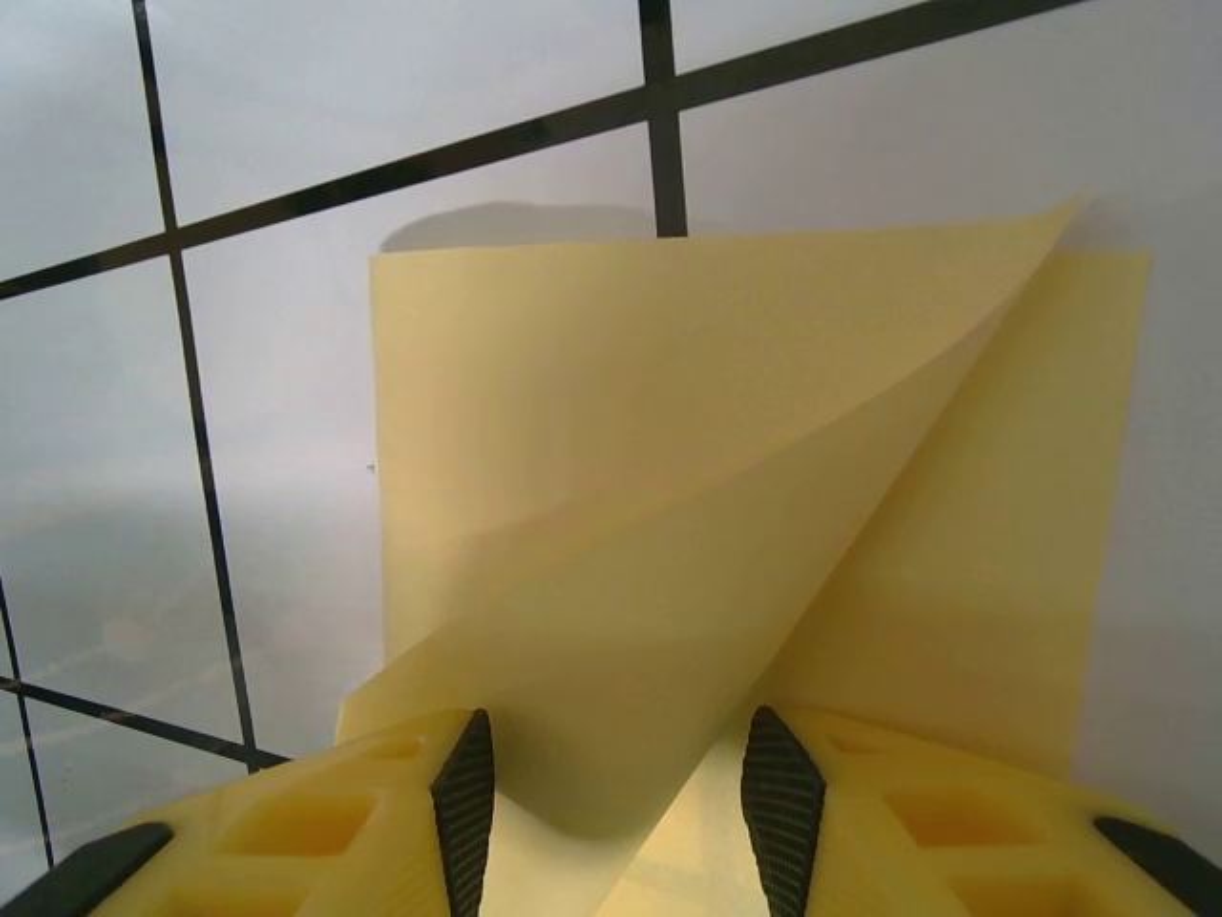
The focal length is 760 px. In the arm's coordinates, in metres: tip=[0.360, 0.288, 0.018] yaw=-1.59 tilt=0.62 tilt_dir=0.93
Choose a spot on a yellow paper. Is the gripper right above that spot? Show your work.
Yellow paper: pixel (726, 533)
Going straight down, the gripper lands at: (644, 730)
Gap right in the image ~ 0.010 m
Gap up in the image ~ 0.027 m
Image right, in the arm's axes = (cos(yaw), sin(yaw)) = (cos(-1.59), sin(-1.59)) = (-0.019, -1.000)
Image up, in the arm's axes = (-sin(yaw), cos(yaw)) = (1.000, -0.019)
Move = gap right * image right + gap up * image up = 0.010 * (-0.019, -1.000) + 0.027 * (1.000, -0.019) = (0.027, -0.011) m
New position = tip + move = (0.360, 0.288) + (0.027, -0.011) = (0.387, 0.277) m
Distance to move = sqrt(0.027**2 + (-0.011)**2) = 0.029 m
Lined up (within 0.02 m)? 0.029 >= 0.02, so no
